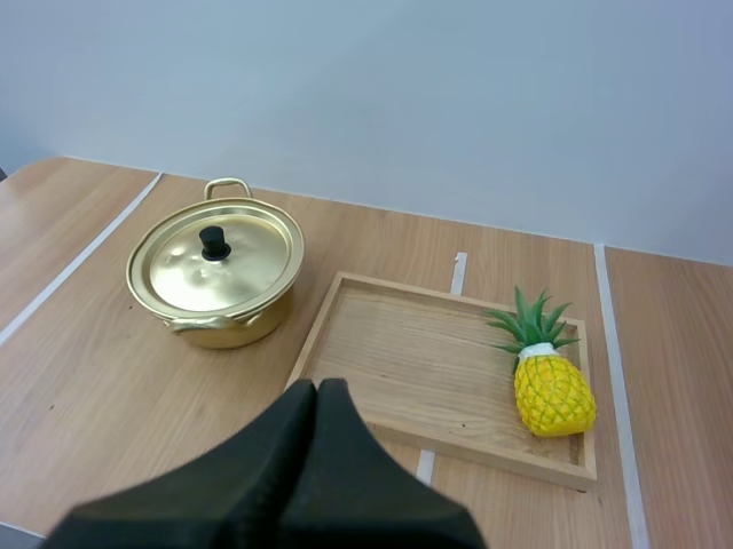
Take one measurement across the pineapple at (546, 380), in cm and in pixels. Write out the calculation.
Actual size ≈ 12.7 cm
Edge pixels: (522, 292), (562, 435)
Size in pixels = sqrt((562 - 522)^2 + (435 - 292)^2) = 148 px
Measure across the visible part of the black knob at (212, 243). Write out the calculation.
Actual size ≈ 3.1 cm
Edge pixels: (206, 228), (219, 259)
Size in pixels = sqrt((219 - 206)^2 + (259 - 228)^2) = 34 px
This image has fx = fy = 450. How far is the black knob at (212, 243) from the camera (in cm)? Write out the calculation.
Depth = focal length * actual size / size in pixels = 450 * 3.1 / 34 = 41.0 cm
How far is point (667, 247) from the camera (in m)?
0.532
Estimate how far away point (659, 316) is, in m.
0.474
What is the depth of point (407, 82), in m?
0.469
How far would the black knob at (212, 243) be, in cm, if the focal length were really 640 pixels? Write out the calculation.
Depth = focal length * actual size / size in pixels = 640 * 3.1 / 34 = 58.4 cm
